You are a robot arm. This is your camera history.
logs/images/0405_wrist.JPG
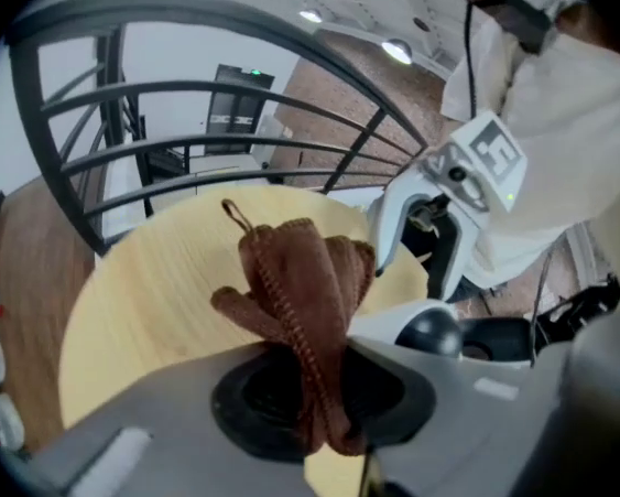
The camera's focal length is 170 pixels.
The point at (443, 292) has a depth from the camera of 0.163 meters.
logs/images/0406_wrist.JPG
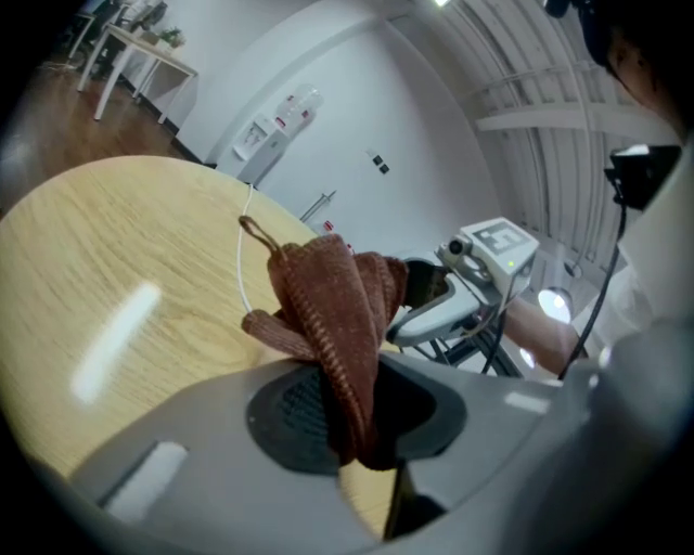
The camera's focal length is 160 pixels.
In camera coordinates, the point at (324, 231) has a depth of 1.658 meters.
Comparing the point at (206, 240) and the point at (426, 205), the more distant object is the point at (426, 205).
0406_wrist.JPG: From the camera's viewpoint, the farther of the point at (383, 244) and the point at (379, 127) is the point at (383, 244).
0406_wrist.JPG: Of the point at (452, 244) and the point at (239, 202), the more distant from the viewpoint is the point at (239, 202).
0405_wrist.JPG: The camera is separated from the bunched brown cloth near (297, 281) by 0.089 meters.
